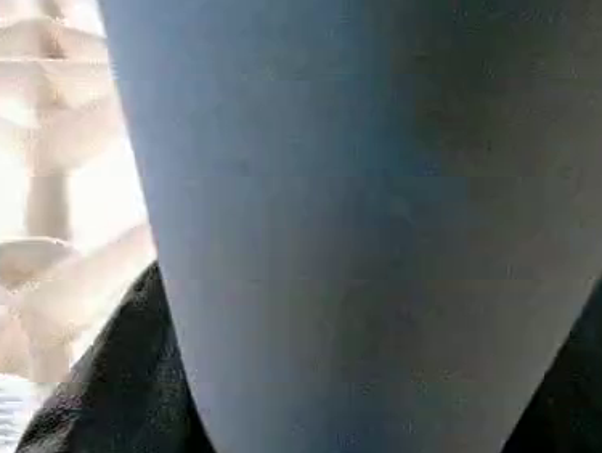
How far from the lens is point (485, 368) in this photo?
6.1 centimetres

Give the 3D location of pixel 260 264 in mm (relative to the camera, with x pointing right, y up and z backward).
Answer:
(-3, -3, -54)

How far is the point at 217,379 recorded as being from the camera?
68 mm

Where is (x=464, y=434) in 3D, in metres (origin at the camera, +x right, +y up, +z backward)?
(0.018, -0.023, -0.069)

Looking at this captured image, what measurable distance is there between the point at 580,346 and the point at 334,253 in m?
0.045

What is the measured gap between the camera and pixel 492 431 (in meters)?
0.072

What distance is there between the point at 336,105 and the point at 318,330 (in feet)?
0.072

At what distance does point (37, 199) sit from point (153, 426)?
285mm

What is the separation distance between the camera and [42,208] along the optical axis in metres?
0.318

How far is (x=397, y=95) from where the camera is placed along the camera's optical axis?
1.65 inches

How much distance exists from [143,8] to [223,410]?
0.044m

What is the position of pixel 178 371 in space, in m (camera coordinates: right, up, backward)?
(-0.015, -0.017, -0.075)

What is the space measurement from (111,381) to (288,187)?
3.7 centimetres

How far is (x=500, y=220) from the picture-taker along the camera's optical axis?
0.048 m

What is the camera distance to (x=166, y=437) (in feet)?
0.218

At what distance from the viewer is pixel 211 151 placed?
0.161 feet

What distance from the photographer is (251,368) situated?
0.063 metres
